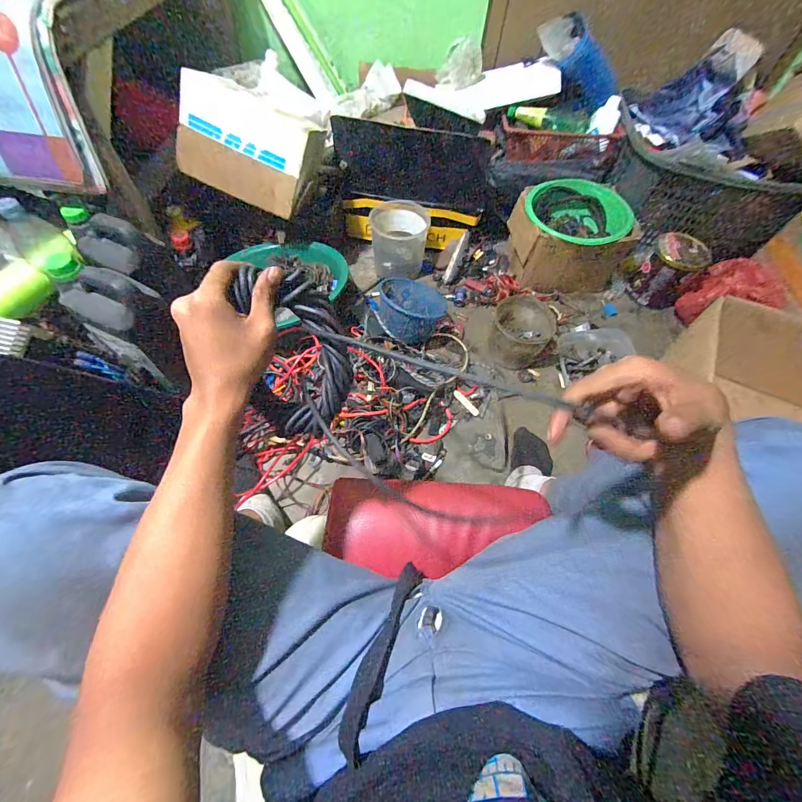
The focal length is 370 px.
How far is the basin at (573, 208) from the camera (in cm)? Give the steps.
Edge pixels: (524, 212), (633, 212)
Actual span: about 30.0 cm
Span in pixels = 633 - 524 = 109 px
Distance from the camera = focal length * actual span / span in pixels = 370 * 30.0 / 109 = 101.8 cm
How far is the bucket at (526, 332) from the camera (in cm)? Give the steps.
Edge pixels: (522, 294), (522, 369)
Actual span: about 20.1 cm
Span in pixels = 369 - 294 = 75 px
Distance from the camera = focal length * actual span / span in pixels = 370 * 20.1 / 75 = 99.2 cm
